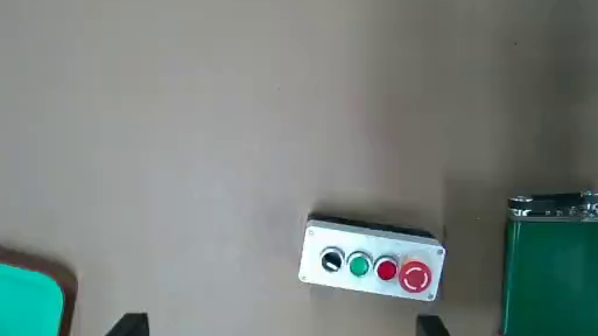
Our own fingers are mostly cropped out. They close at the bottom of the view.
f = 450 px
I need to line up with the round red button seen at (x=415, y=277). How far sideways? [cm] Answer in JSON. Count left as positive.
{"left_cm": -12.6}

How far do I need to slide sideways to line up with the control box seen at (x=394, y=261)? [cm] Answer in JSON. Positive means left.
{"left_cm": -10.3}

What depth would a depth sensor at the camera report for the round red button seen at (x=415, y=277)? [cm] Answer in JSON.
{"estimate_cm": 52.8}

